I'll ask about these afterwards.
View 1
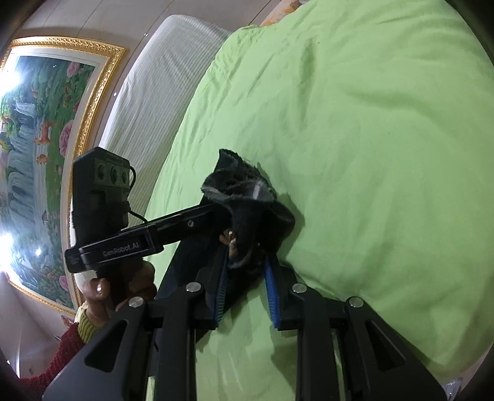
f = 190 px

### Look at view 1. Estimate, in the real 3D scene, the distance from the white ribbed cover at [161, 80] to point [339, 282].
701 mm

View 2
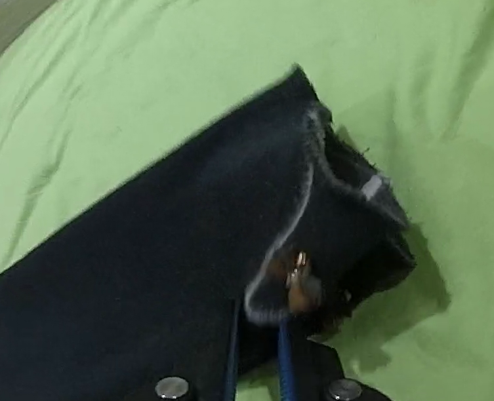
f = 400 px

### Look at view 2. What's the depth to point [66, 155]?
281 mm

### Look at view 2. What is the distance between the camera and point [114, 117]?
268 mm

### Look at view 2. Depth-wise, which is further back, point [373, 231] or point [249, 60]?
point [249, 60]

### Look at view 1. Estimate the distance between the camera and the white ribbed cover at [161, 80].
496 mm

